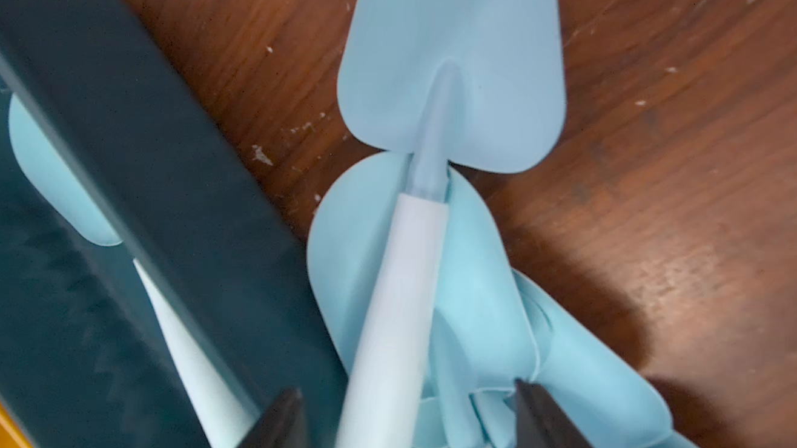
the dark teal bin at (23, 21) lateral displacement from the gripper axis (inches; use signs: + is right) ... -4.8
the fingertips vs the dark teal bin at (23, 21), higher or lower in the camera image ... lower
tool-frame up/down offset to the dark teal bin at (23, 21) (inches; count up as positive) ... 2.8
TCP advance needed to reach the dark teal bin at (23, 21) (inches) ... 3.0
